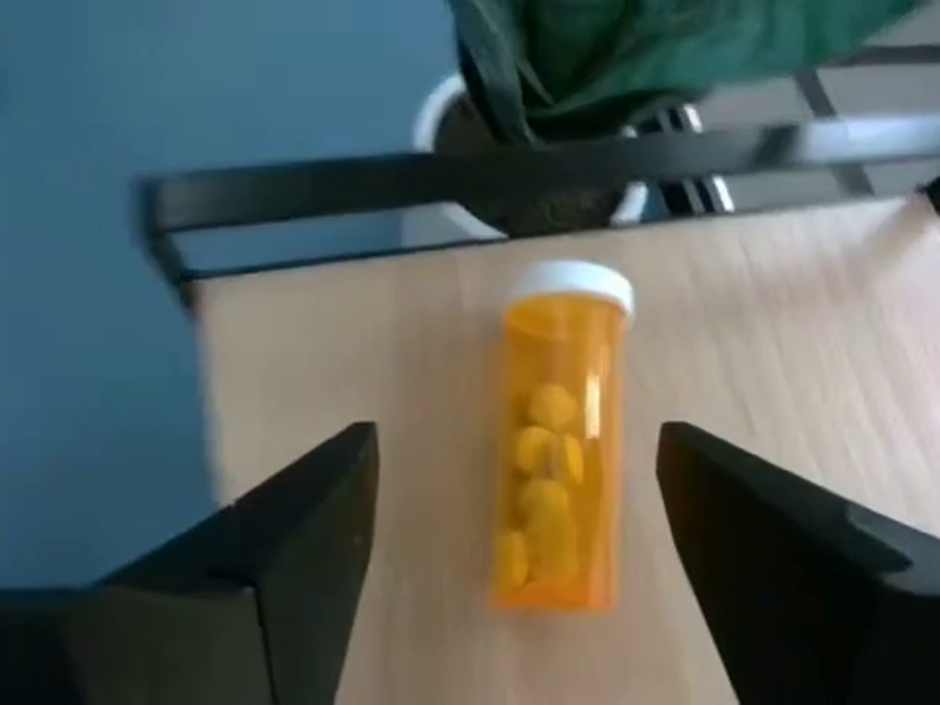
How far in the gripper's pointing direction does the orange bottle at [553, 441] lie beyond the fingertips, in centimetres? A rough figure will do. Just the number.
1
